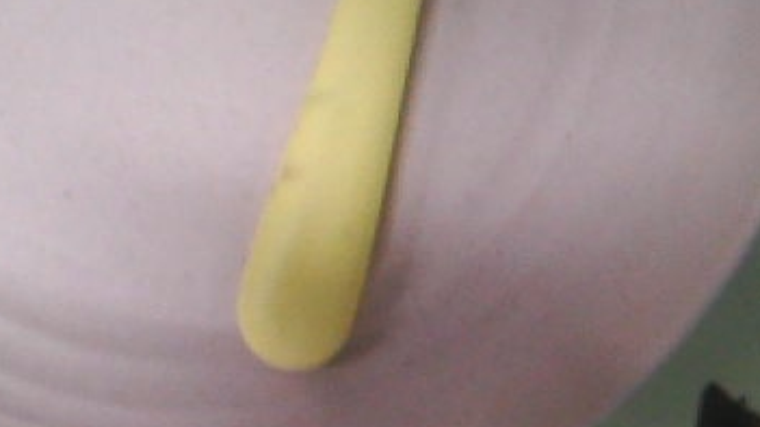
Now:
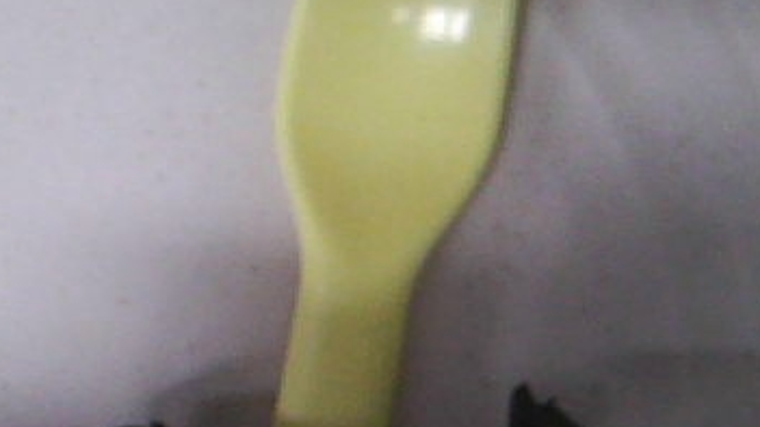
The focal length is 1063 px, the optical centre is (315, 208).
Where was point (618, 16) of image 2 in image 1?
out of view
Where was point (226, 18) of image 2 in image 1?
out of view
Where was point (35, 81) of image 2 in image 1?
out of view
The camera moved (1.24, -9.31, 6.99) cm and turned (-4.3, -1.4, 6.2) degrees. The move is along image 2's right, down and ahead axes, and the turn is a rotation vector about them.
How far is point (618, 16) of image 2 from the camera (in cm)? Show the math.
Match in image 1: out of view, so can't triangulate
Estimated depth ~ 12.5 cm
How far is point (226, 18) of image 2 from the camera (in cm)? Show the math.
Match in image 1: out of view, so can't triangulate
Estimated depth ~ 12.8 cm
